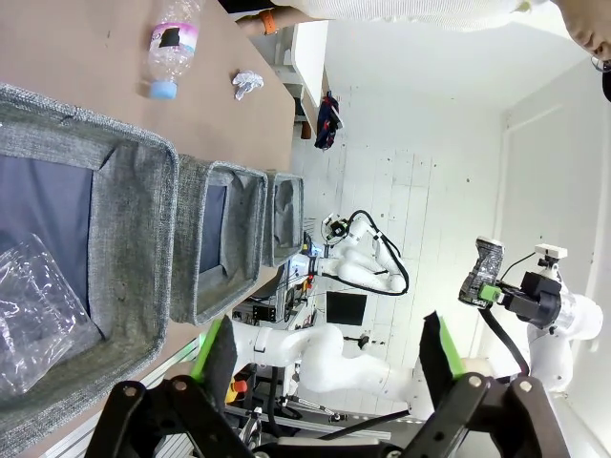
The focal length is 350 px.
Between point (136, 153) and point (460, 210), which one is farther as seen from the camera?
point (460, 210)

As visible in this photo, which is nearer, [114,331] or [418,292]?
[114,331]

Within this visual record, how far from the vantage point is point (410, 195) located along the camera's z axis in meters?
3.766

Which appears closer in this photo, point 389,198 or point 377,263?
point 377,263

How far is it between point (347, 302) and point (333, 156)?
5.467ft

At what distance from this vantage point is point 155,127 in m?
0.405

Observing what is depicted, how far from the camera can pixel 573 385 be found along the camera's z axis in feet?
5.904

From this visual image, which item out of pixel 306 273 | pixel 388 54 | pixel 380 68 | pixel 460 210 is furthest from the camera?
pixel 460 210

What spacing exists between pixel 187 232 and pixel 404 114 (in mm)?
3782

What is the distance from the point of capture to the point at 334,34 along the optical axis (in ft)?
8.505

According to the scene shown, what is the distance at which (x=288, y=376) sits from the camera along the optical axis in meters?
2.172

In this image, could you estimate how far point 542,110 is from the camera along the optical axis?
252.6 cm

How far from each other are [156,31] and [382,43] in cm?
276.0

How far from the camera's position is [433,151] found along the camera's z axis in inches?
145.05

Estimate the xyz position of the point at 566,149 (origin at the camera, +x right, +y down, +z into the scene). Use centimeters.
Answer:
(207.7, -68.5, 218.0)

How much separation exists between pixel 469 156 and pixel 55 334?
4070mm

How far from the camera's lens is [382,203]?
3.815 metres

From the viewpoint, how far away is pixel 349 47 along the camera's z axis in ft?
9.170

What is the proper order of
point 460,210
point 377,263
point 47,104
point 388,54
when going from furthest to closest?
point 460,210
point 388,54
point 377,263
point 47,104

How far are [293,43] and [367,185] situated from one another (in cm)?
286.0

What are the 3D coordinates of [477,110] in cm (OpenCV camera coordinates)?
(198.1, -145.5, 354.7)

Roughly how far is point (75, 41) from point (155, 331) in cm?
30.8

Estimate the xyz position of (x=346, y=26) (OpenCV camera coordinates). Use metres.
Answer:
(0.298, -1.661, 2.408)
